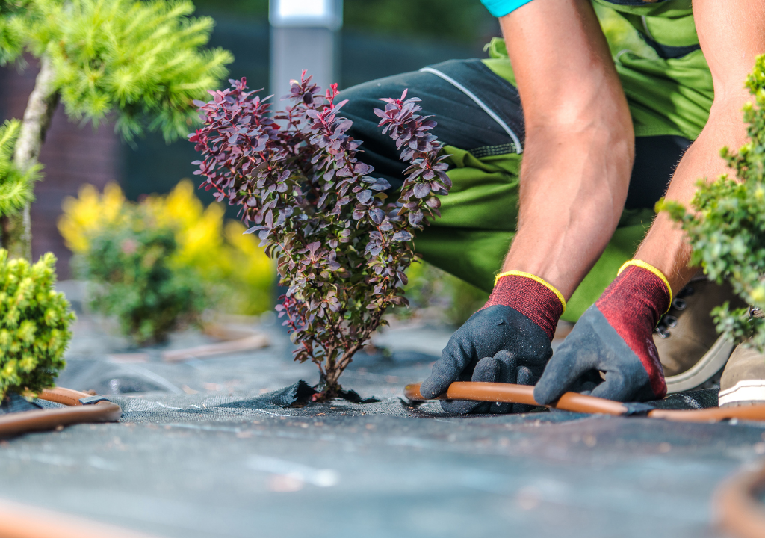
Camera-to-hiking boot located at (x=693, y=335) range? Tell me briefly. About 1184mm.
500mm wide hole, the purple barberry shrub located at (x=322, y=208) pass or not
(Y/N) Y.
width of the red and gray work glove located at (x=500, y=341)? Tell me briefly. 92mm
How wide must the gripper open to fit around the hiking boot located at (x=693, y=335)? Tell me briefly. Somewhere near 98mm.
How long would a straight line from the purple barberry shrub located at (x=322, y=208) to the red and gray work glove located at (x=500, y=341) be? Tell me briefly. That's roughly 243mm.
